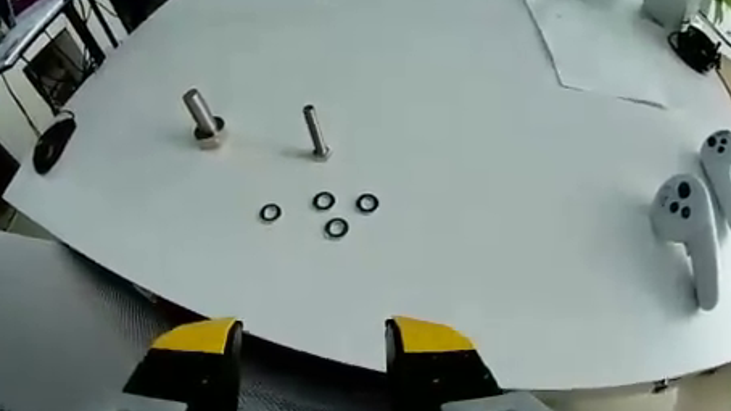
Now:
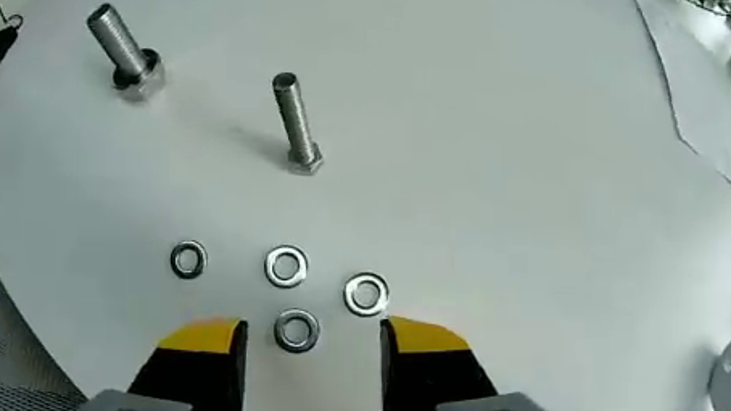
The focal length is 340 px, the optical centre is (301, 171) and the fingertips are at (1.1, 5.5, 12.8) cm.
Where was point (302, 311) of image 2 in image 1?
[336, 218]
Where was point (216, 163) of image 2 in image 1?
[273, 166]
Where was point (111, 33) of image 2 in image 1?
[198, 106]
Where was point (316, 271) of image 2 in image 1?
[342, 199]
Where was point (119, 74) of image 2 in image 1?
[200, 132]
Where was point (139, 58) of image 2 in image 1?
[212, 122]
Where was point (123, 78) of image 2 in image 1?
[204, 133]
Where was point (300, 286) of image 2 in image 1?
[334, 207]
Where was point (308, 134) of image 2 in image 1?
[322, 138]
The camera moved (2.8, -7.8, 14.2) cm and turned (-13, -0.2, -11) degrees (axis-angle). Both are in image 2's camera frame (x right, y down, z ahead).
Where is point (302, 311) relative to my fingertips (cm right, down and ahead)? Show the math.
In image 1: (336, 218)
Lens distortion: small
Corrected for the turn = (336, 218) rotated by (13, 0.2, 11) degrees = (335, 147)
Parallax in y = 147 - 311 = -164 px
Pixels from centre = 147 - 171 = -24 px
Depth = (focal length × move down - pixels from centre × move ahead) / parallax = (340 × (-7.8) - (-24) × 14.2) / (-164) = (-2652 - (-340.8)) / (-164) = -2311.2 / (-164) = 14.1 cm
Right of the camera ≈ 0.1 cm
Down from the camera ≈ 6.2 cm
Offset = (right, down, depth) - fingertips = (0.1, 6.2, 14.1) - (1.1, 5.5, 12.8) = (-1.0, 0.7, 1.3) cm
Between the fingers? maybe
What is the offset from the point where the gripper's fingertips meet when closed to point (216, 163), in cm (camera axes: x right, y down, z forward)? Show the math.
In image 1: (273, 166)
Lens distortion: small
Corrected for the turn = (273, 166) rotated by (13, 0.2, 11) degrees = (282, 82)
Parallax in y = 82 - 163 = -81 px
Pixels from centre = 82 - 171 = -89 px
Depth = (focal length × move down - pixels from centre × move ahead) / parallax = (340 × (-7.8) - (-89) × 14.2) / (-81) = (-2652 - (-1263.8)) / (-81) = -1388.2 / (-81) = 17.1 cm
Right of the camera = (x - centre x) × depth / focal length = (216 - 301) × 17.1 / 340 = -4.3 cm
Down from the camera = (y - centre y) × depth / focal length = (163 - 171) × 17.1 / 340 = -0.4 cm
Offset = (right, down, depth) - fingertips = (-4.3, -0.4, 17.1) - (1.1, 5.5, 12.8) = (-5.4, -5.9, 4.3) cm
Between the fingers? no
